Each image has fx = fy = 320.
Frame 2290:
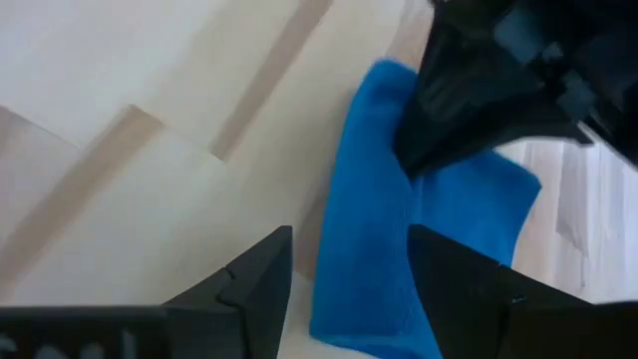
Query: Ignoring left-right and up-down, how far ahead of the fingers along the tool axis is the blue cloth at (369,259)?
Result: 3.0 centimetres from the fingertips.
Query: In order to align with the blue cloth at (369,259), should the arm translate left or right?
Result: That's right.
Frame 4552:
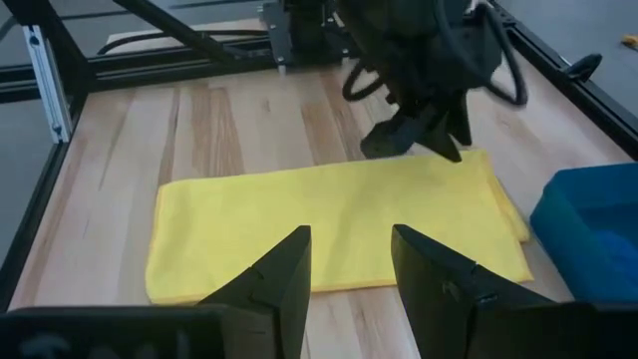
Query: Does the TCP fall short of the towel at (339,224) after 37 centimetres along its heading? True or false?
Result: False.
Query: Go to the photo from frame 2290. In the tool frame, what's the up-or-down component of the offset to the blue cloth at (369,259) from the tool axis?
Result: A correction of 3.0 centimetres down.
